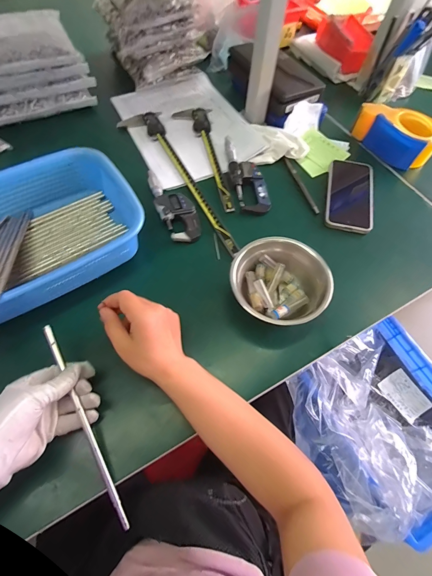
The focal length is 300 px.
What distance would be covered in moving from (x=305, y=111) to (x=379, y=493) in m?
0.729

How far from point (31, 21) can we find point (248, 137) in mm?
444

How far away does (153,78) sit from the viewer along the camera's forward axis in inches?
24.73

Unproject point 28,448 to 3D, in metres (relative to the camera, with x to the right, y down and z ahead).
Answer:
(-0.178, 0.153, 0.286)

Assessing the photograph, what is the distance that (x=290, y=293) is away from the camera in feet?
1.376

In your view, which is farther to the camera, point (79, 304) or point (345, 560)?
point (79, 304)

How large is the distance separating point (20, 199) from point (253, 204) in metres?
0.362

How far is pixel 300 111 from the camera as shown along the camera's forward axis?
573mm

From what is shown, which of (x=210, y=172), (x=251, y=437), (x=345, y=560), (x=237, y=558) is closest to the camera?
(x=345, y=560)

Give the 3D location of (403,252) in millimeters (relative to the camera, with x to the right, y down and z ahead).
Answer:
(291, -55, 468)

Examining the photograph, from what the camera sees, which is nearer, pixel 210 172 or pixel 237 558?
pixel 237 558

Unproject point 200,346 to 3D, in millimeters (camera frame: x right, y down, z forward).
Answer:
(-21, 81, 418)

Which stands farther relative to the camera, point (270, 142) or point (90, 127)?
point (90, 127)

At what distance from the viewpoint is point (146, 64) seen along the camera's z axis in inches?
24.13

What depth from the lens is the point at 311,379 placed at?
1.950ft

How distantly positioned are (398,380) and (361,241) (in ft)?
1.451

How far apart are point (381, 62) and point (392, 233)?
38.6 centimetres

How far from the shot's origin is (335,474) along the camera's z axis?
0.577m

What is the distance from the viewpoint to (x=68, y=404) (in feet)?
1.098

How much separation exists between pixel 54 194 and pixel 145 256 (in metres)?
0.182

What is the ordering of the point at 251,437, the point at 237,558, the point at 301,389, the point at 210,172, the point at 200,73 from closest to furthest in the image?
the point at 251,437, the point at 237,558, the point at 210,172, the point at 301,389, the point at 200,73

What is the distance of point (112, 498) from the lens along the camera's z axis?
30.4 centimetres

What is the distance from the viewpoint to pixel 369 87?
636 mm
